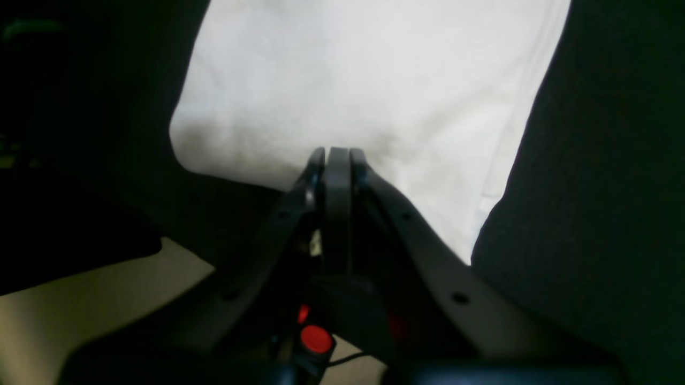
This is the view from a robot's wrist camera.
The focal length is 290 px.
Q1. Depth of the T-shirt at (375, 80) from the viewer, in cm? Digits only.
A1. 18.0

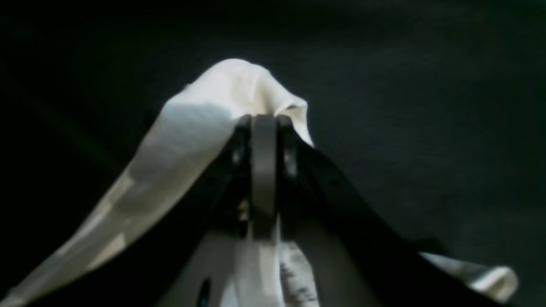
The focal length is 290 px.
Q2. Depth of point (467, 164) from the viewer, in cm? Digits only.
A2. 16.9

